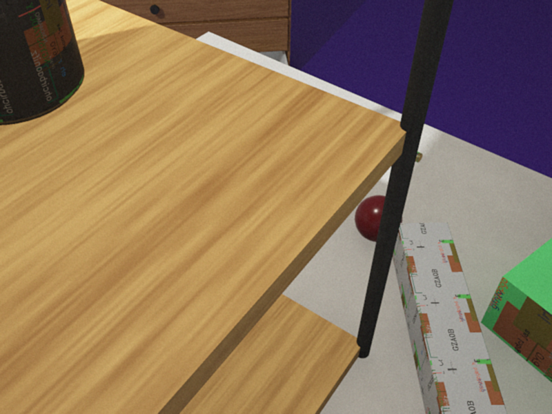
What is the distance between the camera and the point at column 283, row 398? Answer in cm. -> 40.9 cm
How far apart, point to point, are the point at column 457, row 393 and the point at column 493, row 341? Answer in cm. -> 9.1 cm
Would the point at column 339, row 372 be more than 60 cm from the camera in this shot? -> no
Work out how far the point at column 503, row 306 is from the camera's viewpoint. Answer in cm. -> 43.9 cm
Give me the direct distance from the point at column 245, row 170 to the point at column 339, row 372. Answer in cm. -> 21.7 cm
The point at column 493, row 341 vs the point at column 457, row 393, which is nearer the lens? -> the point at column 457, row 393
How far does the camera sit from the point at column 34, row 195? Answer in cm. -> 25.5 cm
